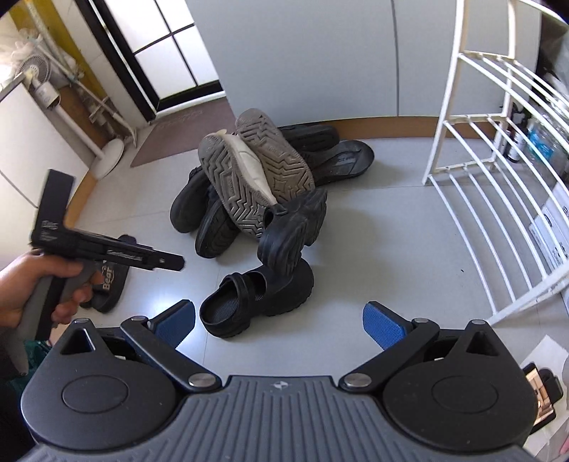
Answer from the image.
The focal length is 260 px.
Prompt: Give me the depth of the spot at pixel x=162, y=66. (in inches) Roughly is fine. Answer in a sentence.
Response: From the lens, the spot at pixel x=162, y=66 is about 42 in away.

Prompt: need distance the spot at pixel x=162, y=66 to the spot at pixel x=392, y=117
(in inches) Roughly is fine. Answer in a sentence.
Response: In the real scene, the spot at pixel x=162, y=66 and the spot at pixel x=392, y=117 are separated by 46 in, point to point.

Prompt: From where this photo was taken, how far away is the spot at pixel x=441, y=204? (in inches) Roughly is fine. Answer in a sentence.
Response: In this image, the depth of the spot at pixel x=441, y=204 is roughly 23 in.

